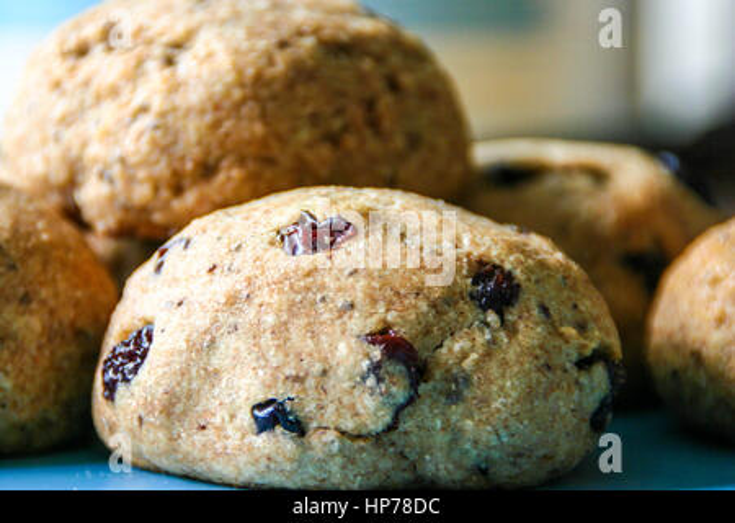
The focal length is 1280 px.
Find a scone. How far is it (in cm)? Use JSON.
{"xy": [358, 350], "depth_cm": 15.2}
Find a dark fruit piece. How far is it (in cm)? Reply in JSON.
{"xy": [400, 357], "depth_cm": 15.2}
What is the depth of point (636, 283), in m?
0.214
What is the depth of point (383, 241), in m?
0.160
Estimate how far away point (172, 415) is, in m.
0.160
